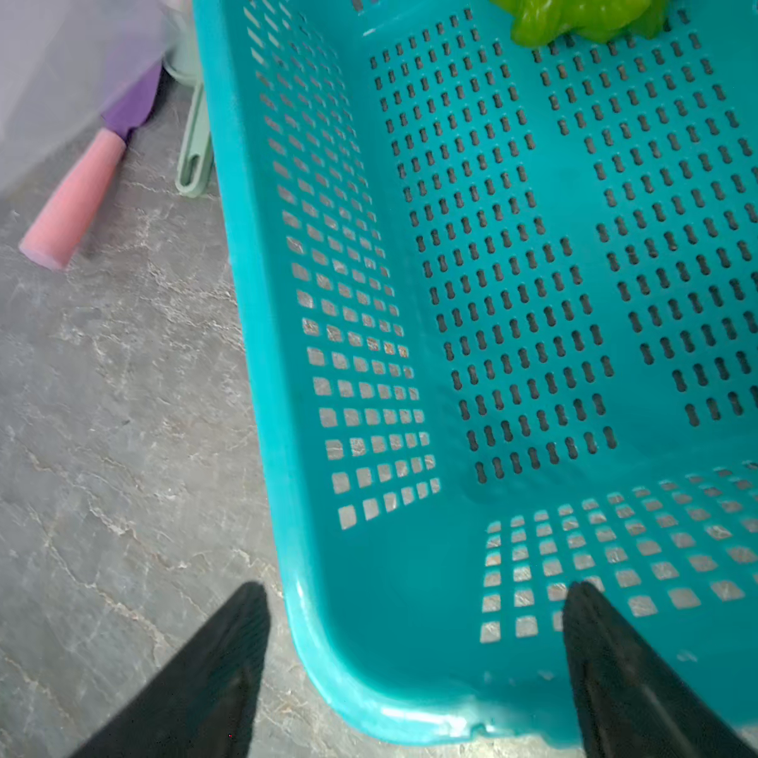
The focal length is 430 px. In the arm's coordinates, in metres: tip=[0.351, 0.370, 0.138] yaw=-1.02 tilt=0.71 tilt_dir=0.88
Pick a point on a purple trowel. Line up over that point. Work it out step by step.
Purple trowel: at (61, 225)
Going straight down, the gripper lands at: (468, 541)
Error right in the image: about -0.276 m
Error up in the image: about 0.175 m
Image right, in the arm's axes = (cos(yaw), sin(yaw)) = (cos(-1.02), sin(-1.02)) = (0.523, -0.852)
Image up, in the arm's axes = (-sin(yaw), cos(yaw)) = (0.852, 0.523)
Move = error right * image right + error up * image up = -0.276 * (0.523, -0.852) + 0.175 * (0.852, 0.523) = (0.005, 0.327) m
Target = tip + move = (0.351, 0.370) + (0.005, 0.327) = (0.356, 0.697) m
Length of the move = sqrt(0.005^2 + 0.327^2) = 0.327 m
Lined up before the move (within 0.02 m)? 0.327 >= 0.02, so no
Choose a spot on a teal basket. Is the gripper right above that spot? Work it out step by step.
Teal basket: at (625, 295)
Going straight down, the gripper lands at: (468, 541)
Error right in the image: about 0.074 m
Error up in the image: about 0.106 m
Image right, in the arm's axes = (cos(yaw), sin(yaw)) = (cos(-1.02), sin(-1.02)) = (0.523, -0.852)
Image up, in the arm's axes = (-sin(yaw), cos(yaw)) = (0.852, 0.523)
Move = error right * image right + error up * image up = 0.074 * (0.523, -0.852) + 0.106 * (0.852, 0.523) = (0.129, -0.008) m
Target = tip + move = (0.351, 0.370) + (0.129, -0.008) = (0.480, 0.362) m
Length of the move = sqrt(0.129^2 + (-0.008)^2) = 0.129 m
Lined up (within 0.02 m)? 0.129 >= 0.02, so no
